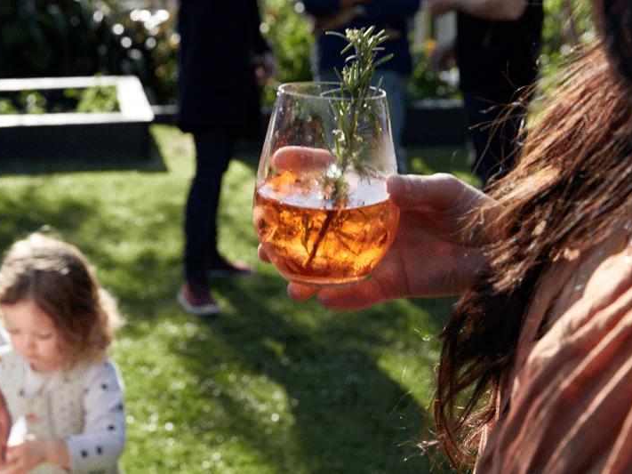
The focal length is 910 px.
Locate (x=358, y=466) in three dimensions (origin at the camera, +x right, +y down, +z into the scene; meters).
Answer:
(0.16, 0.86, 3.41)

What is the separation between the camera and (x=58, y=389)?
2655mm

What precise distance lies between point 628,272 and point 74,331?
2.06 metres

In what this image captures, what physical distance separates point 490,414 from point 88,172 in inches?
237

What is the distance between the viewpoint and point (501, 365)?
1103mm

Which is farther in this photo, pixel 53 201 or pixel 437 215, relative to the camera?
pixel 53 201

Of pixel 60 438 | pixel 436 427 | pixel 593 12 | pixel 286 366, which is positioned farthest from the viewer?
pixel 286 366

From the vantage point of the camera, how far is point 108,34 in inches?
368

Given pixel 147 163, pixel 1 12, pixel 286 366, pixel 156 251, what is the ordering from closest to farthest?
pixel 286 366
pixel 156 251
pixel 147 163
pixel 1 12

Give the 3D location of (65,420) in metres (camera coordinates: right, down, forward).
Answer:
(-0.74, 0.54, 2.66)

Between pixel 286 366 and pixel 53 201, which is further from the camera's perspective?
pixel 53 201

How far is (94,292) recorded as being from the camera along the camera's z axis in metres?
2.78

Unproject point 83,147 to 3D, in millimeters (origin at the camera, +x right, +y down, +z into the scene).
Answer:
(-1872, -722, 7266)

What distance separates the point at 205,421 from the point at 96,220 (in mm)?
2492

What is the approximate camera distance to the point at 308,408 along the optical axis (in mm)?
3779

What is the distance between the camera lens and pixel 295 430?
362 cm

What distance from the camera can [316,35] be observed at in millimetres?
4954

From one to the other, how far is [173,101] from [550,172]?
8.20 metres

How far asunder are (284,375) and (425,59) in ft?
18.9

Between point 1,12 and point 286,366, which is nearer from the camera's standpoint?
point 286,366

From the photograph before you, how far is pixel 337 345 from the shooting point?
14.2 ft

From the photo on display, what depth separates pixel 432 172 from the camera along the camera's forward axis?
23.5 feet

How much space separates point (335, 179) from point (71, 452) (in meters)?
1.54
